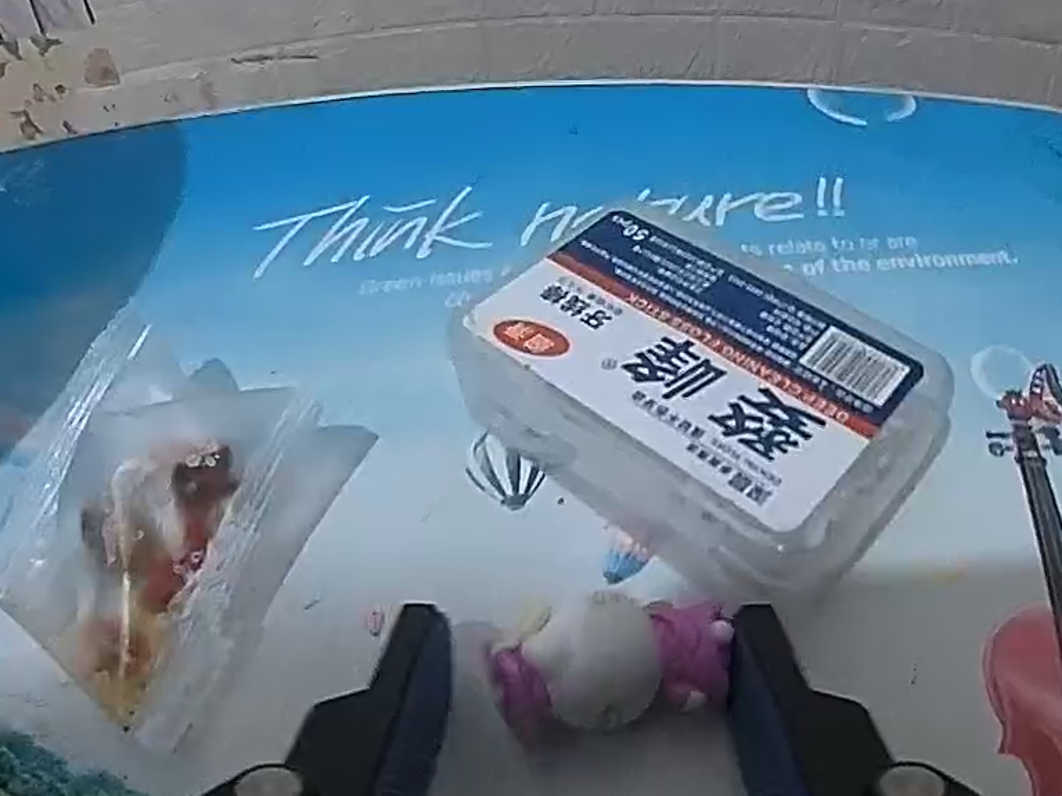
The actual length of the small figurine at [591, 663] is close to 3 cm.
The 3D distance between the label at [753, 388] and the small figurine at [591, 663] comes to 5 cm.
